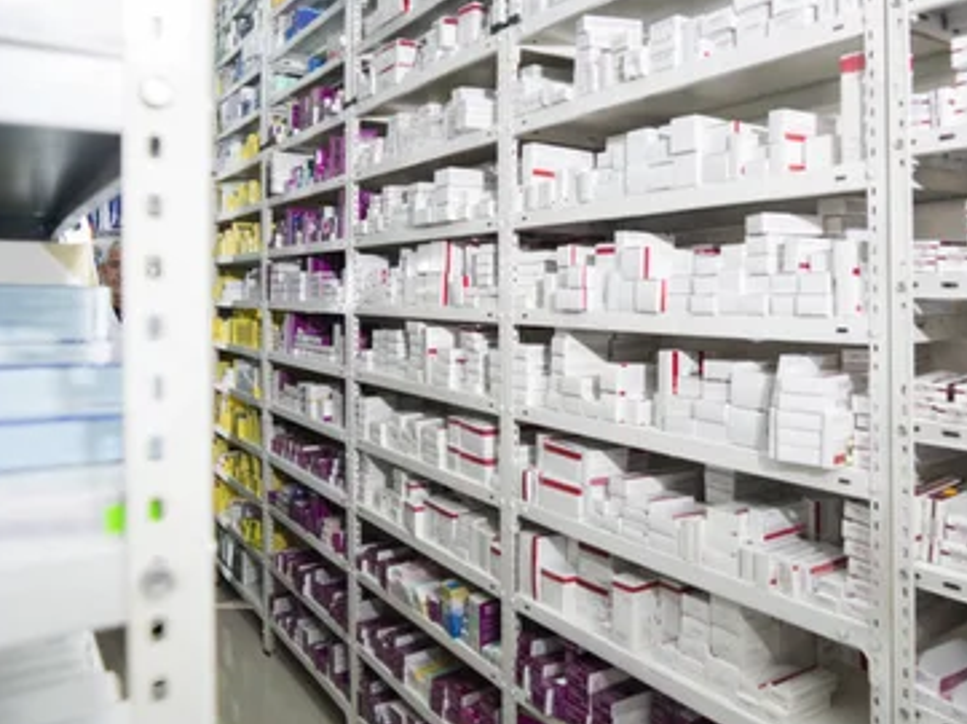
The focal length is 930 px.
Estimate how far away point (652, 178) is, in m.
1.703
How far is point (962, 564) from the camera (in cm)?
127.7
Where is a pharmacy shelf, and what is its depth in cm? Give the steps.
Pixel: (708, 580)
Edges: (518, 508), (869, 639)
Size in pixels = sqrt((869 - 518)^2 + (639 - 508)^2) = 375 px
Real size ≈ 58.9 cm
Distance = focal length * real size / size in pixels = 930 * 58.9 / 375 = 146.1 cm
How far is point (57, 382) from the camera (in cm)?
76.9
